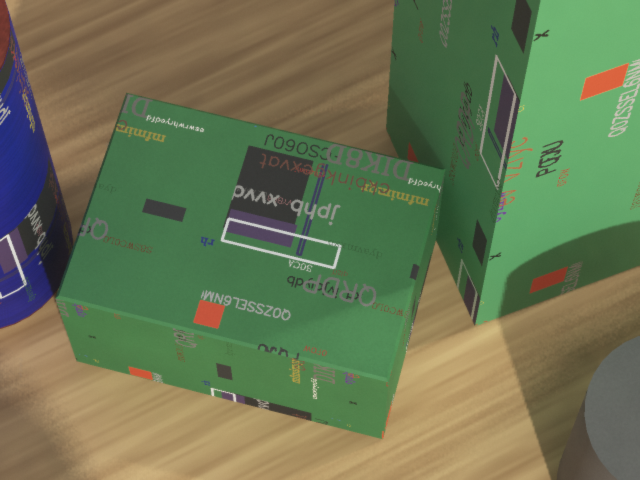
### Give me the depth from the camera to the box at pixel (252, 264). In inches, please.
20.4 inches

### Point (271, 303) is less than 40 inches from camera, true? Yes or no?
yes

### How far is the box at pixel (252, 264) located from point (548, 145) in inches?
3.7 inches

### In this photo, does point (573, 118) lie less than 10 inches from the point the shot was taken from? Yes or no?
no

